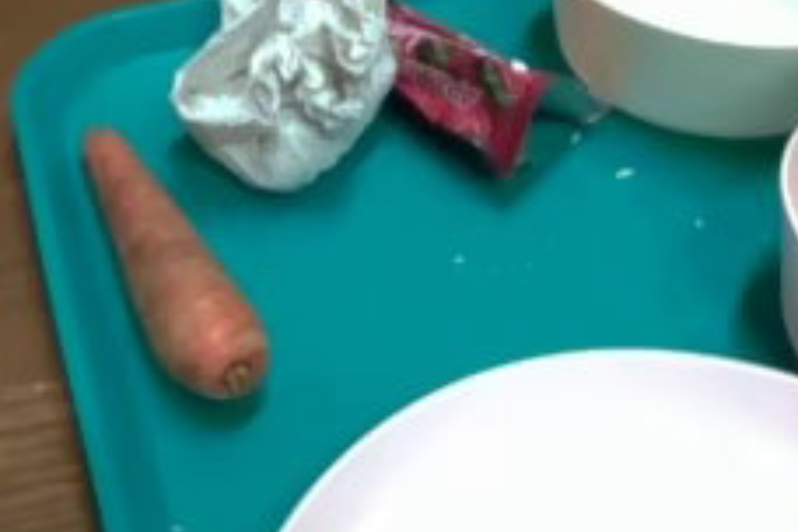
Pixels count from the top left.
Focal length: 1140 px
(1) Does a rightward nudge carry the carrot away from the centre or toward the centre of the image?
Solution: toward the centre
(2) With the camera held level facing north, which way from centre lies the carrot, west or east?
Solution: west
